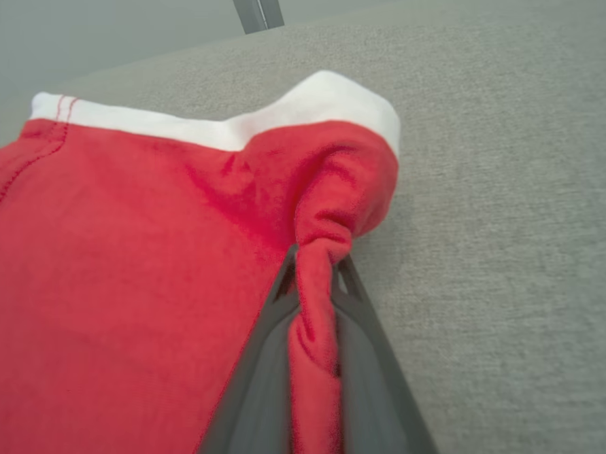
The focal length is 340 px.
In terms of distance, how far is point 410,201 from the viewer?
13.4 cm

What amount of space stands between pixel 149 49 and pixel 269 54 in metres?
0.499

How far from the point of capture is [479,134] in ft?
0.483

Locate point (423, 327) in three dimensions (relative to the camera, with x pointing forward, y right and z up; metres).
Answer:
(0.107, 0.038, -0.032)

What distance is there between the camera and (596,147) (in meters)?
0.130

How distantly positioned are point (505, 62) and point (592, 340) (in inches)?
5.83

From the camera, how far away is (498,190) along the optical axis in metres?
0.128

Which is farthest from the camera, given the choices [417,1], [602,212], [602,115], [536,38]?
[417,1]

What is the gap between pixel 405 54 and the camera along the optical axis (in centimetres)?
20.2

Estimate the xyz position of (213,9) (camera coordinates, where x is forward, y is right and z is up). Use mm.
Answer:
(562, -153, 371)

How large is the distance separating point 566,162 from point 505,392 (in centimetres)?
9.4

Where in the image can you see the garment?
(75, 273)

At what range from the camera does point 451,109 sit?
6.35 inches

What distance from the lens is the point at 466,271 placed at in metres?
0.113

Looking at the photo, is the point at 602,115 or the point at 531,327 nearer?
the point at 531,327

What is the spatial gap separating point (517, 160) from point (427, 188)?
39 mm

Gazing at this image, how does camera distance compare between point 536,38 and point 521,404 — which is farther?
point 536,38

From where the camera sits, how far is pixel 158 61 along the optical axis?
30.0 cm
